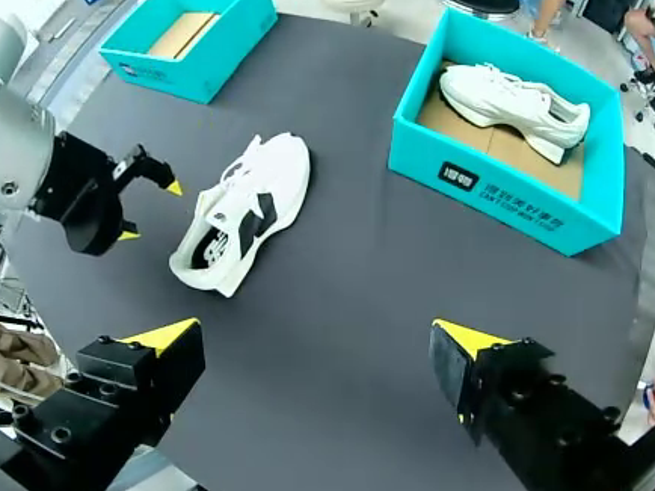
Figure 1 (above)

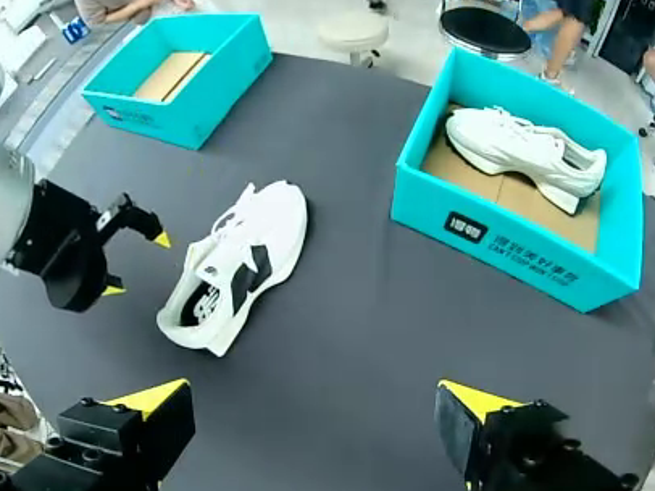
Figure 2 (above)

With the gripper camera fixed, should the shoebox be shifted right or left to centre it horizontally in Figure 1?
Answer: left
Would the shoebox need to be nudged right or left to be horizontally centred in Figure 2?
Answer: left
